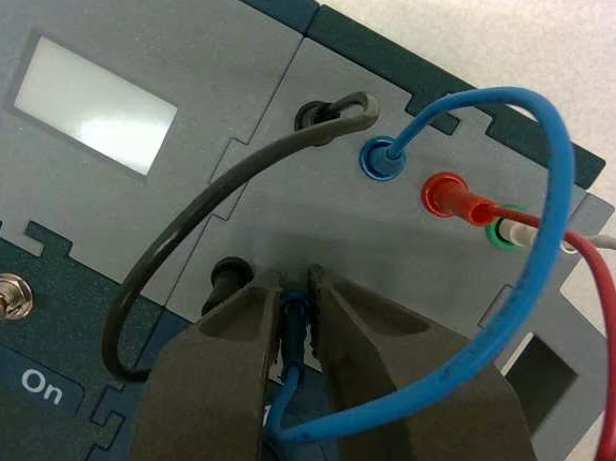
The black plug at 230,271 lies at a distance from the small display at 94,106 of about 67 millimetres.
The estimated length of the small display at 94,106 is 49 millimetres.
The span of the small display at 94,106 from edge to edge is 25 millimetres.
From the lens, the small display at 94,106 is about 144 millimetres away.
